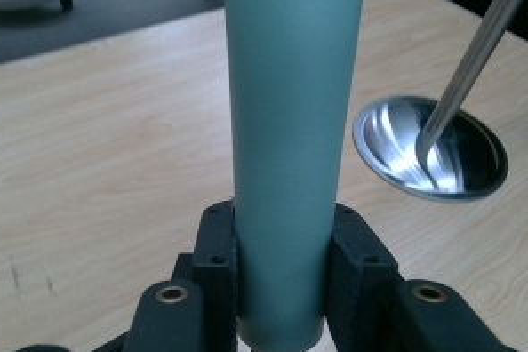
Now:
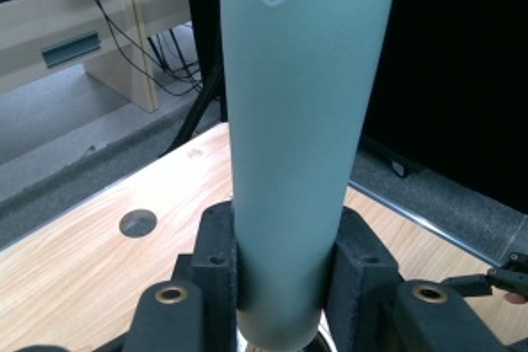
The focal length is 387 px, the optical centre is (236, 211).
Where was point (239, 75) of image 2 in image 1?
moved
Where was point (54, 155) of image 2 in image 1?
hidden
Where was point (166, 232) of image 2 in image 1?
hidden
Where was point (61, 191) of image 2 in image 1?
hidden
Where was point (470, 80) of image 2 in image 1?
out of view
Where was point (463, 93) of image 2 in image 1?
out of view
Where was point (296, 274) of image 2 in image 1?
moved
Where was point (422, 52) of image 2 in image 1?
out of view
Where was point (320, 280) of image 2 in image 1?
on the gripper
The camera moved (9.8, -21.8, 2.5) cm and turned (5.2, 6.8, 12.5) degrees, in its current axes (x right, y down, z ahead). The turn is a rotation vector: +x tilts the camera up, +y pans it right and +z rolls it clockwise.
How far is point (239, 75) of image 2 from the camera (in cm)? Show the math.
In image 1: it moved, so can't triangulate
Estimated depth ≈ 6.3 cm
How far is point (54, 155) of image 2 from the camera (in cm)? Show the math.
In image 1: hidden, so can't triangulate
Estimated depth ≈ 148.2 cm
